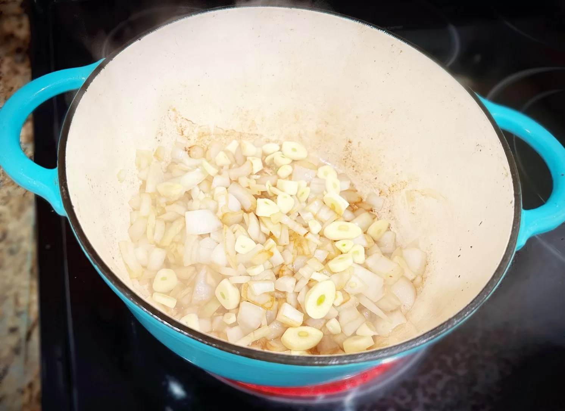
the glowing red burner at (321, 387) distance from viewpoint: 35.2 cm
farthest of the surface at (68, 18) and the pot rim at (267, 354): the surface at (68, 18)
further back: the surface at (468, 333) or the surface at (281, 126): the surface at (281, 126)
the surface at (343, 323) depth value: 37.4 cm
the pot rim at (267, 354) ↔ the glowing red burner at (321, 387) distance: 10.3 cm
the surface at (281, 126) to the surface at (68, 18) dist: 18.8 cm
